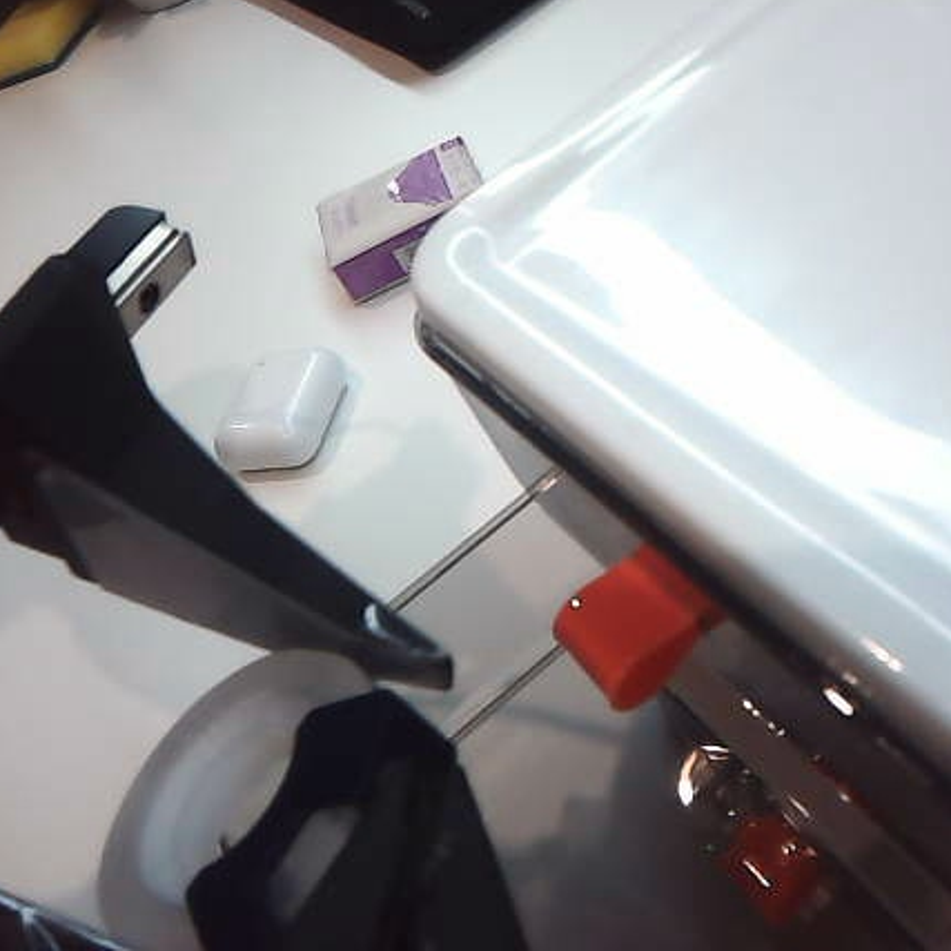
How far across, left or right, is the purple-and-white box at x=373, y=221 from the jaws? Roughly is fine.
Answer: Left by 7 centimetres.
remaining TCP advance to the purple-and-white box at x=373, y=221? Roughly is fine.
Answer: About 36 centimetres.
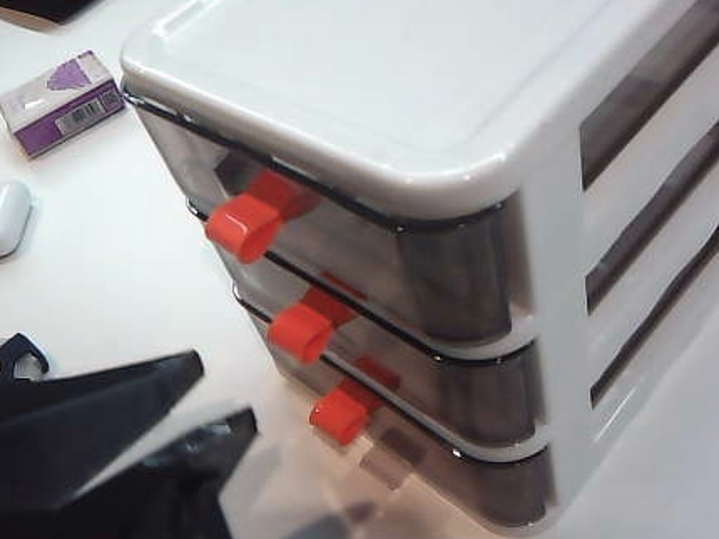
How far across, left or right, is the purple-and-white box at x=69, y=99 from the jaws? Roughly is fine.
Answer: Left by 13 centimetres.
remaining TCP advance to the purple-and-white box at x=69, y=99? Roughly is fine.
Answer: About 40 centimetres.
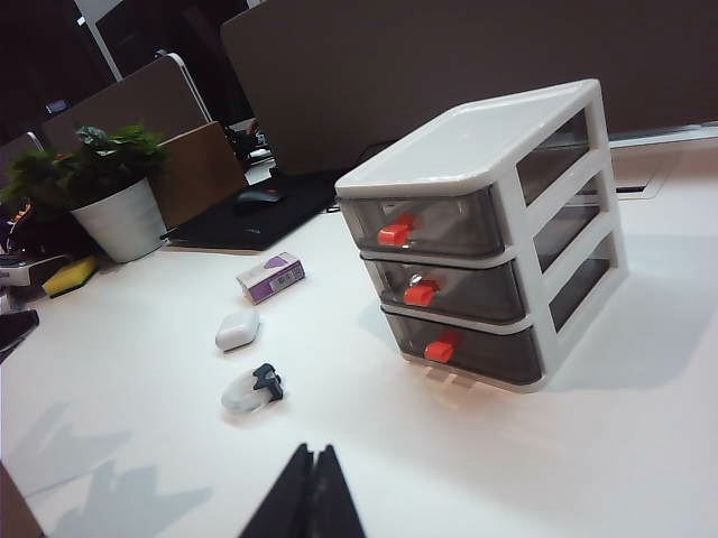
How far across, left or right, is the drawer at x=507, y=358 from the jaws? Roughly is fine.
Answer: Right by 10 centimetres.
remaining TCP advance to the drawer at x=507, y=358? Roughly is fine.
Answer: About 20 centimetres.
